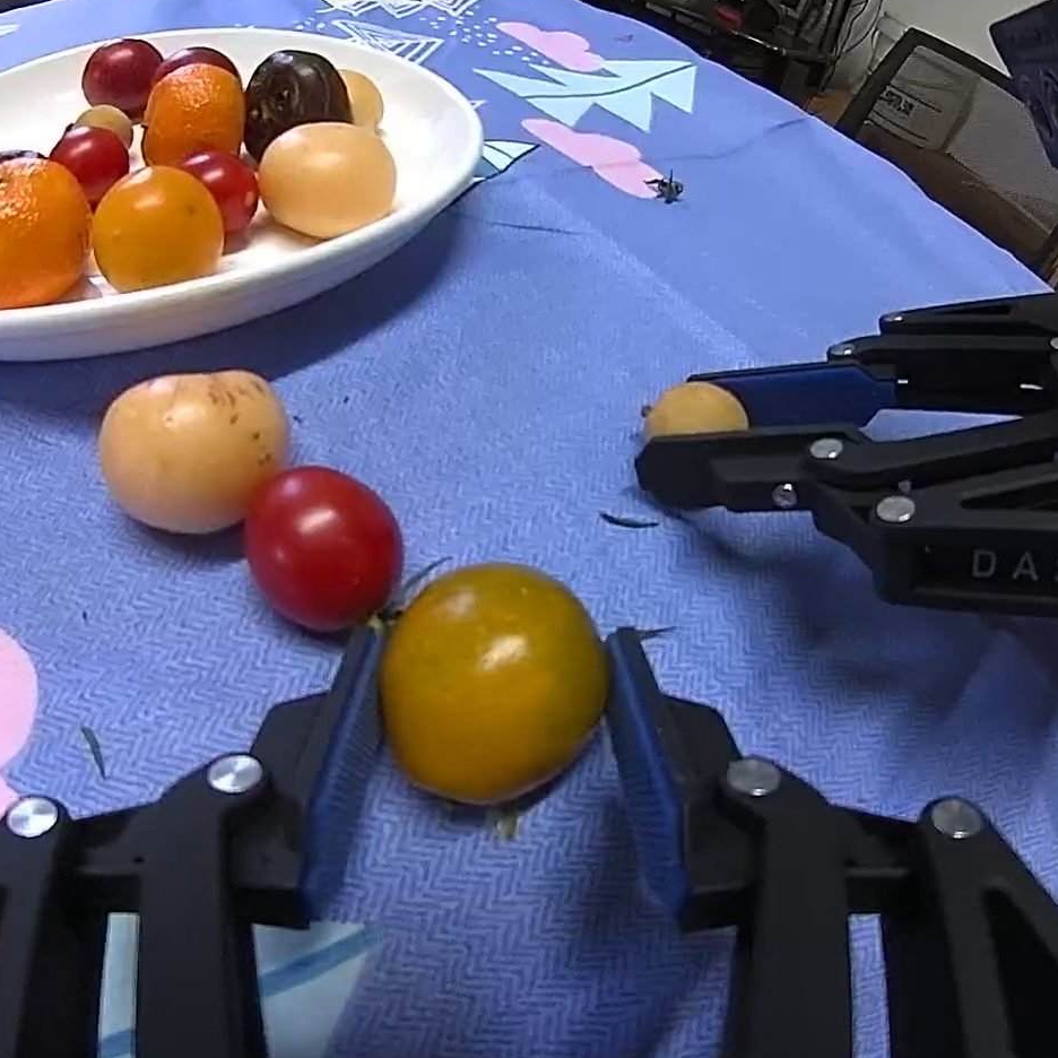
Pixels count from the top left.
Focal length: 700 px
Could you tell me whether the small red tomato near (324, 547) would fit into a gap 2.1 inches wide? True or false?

true

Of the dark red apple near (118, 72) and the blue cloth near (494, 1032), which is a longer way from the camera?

dark red apple

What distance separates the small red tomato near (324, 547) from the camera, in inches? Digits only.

4.8

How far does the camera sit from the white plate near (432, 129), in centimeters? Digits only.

25.2

